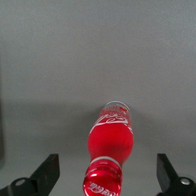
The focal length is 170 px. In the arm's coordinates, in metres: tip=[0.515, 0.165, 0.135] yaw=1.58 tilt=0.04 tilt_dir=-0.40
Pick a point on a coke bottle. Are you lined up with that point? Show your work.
Coke bottle: at (108, 163)
Where the gripper would land: (106, 157)
Gap right in the image: about 0.004 m
Gap up in the image: about 0.009 m, ignoring height (the point only appears below the landing spot because of the viewpoint)
Image right, in the arm's axes = (cos(yaw), sin(yaw)) = (cos(1.58), sin(1.58)) = (-0.009, 1.000)
Image up, in the arm's axes = (-sin(yaw), cos(yaw)) = (-1.000, -0.009)
Move = gap right * image right + gap up * image up = 0.004 * (-0.009, 1.000) + 0.009 * (-1.000, -0.009) = (-0.009, 0.004) m
New position = tip + move = (0.515, 0.165) + (-0.009, 0.004) = (0.506, 0.169) m
Length of the move = sqrt((-0.009)^2 + 0.004^2) = 0.010 m
Lined up (within 0.02 m)? 0.010 < 0.02, so yes
